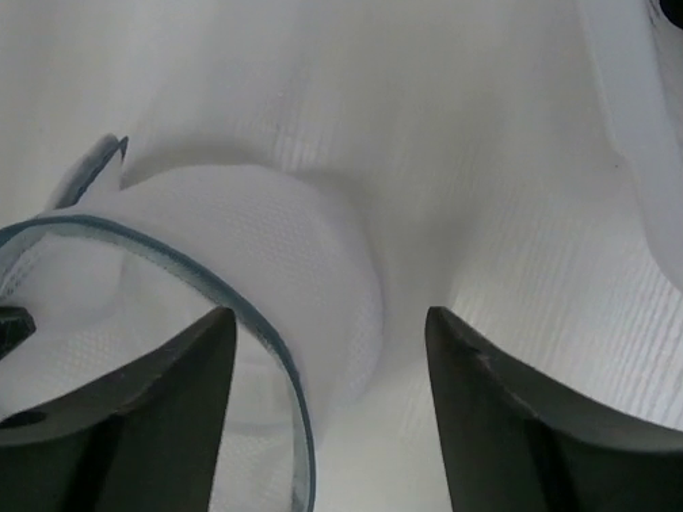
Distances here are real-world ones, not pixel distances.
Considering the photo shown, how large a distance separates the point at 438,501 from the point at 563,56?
245mm

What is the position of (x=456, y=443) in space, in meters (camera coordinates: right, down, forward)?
(0.025, 0.040, 0.115)

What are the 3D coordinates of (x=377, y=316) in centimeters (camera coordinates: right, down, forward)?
(2.0, 3.3, 29.6)

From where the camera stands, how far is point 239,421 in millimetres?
334

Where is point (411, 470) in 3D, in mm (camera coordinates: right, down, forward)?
(40, 123, 305)

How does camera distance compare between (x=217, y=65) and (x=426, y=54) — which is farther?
(x=217, y=65)

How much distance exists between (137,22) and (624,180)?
0.299 meters

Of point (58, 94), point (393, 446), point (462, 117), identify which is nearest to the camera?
point (462, 117)

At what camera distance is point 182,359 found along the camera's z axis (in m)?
0.102

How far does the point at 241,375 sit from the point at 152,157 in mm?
151

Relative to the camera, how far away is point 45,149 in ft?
1.227

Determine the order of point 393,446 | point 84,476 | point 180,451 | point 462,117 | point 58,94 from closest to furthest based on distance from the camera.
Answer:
point 84,476
point 180,451
point 462,117
point 393,446
point 58,94

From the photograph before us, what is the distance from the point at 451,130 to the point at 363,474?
20.4 centimetres

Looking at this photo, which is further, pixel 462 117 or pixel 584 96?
pixel 462 117

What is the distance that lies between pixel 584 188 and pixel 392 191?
0.314 feet

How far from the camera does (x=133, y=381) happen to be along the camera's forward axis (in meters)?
0.092

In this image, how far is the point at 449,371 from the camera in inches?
4.75

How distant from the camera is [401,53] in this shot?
276 millimetres

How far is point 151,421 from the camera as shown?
0.081 metres

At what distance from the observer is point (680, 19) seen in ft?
0.658

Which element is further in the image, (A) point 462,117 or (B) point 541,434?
(A) point 462,117

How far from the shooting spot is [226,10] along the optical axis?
309 millimetres

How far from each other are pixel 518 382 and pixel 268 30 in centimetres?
26.8
